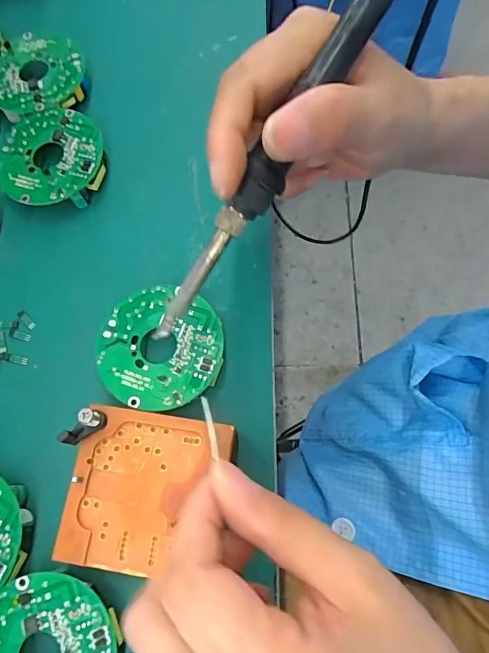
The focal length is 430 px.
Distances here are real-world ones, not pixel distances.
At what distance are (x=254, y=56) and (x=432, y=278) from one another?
0.982 meters

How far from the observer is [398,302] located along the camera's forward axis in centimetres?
103.4

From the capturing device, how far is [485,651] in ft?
0.953

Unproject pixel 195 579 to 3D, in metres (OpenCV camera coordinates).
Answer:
(-0.013, 0.069, 0.112)

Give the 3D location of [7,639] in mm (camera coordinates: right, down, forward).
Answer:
(-103, 135, 173)

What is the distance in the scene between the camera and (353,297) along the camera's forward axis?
104.5 cm

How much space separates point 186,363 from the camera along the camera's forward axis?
216 mm

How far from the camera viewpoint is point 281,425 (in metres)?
0.956

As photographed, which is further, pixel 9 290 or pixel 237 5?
pixel 237 5

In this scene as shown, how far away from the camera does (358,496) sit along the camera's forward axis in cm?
35.7

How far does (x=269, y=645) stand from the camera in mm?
103

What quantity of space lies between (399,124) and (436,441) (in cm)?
24.5

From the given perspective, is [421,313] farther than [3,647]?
Yes

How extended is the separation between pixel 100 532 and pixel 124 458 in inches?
1.32

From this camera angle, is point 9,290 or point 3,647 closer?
point 3,647

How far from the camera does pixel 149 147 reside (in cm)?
28.3

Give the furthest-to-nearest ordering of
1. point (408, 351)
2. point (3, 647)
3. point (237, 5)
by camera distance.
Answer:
point (408, 351)
point (237, 5)
point (3, 647)

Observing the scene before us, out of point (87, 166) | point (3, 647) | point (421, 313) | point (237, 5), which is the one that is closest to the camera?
point (3, 647)

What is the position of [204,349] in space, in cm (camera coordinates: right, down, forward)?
(-2.0, 1.2, 21.8)

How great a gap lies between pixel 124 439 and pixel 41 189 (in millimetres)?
155

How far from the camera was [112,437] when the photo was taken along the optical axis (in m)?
0.200

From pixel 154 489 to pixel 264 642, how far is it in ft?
0.327
